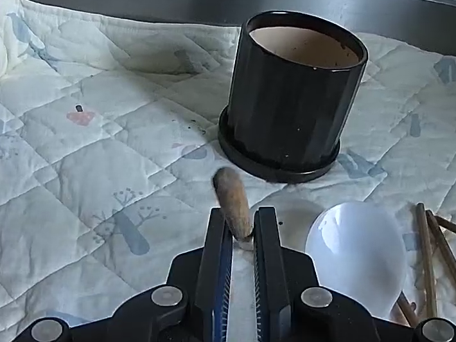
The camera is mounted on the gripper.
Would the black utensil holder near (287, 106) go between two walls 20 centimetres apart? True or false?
True
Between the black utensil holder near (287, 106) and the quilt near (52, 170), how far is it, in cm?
Around 19.6 centimetres
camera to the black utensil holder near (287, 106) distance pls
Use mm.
Around 296 millimetres
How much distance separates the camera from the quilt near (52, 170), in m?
Around 0.294 metres
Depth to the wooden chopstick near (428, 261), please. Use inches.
Around 10.7 inches
